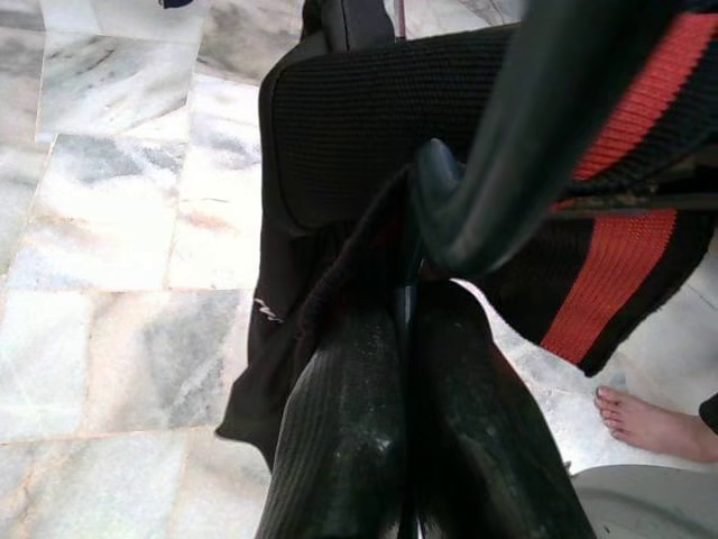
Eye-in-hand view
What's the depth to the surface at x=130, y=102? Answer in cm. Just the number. 99.6
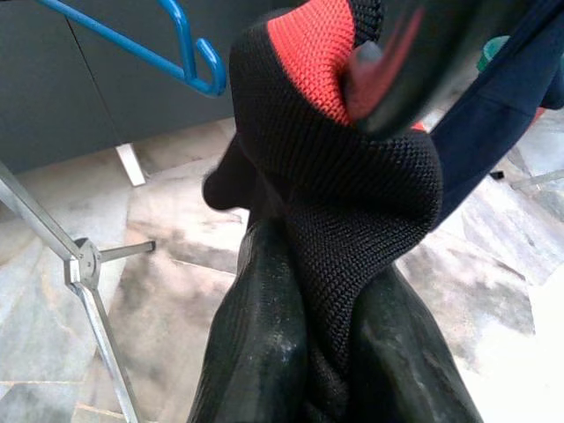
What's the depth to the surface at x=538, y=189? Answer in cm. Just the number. 103.8
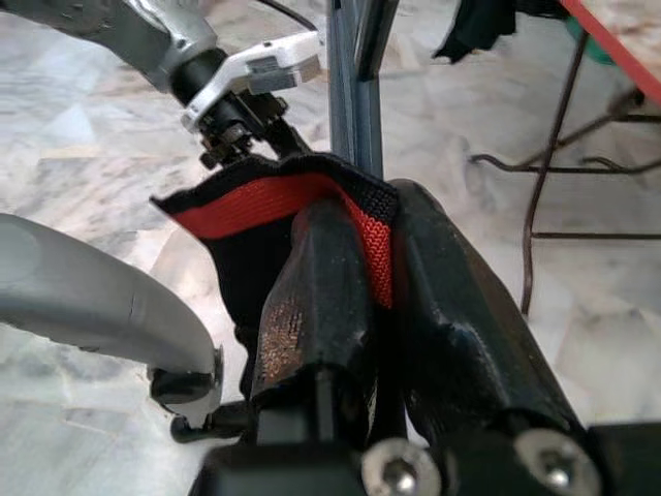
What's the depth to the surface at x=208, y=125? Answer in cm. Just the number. 29.7
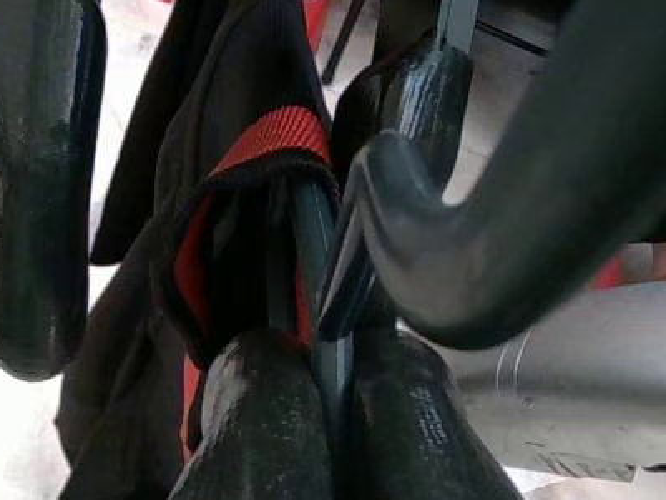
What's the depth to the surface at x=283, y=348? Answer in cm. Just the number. 7.6
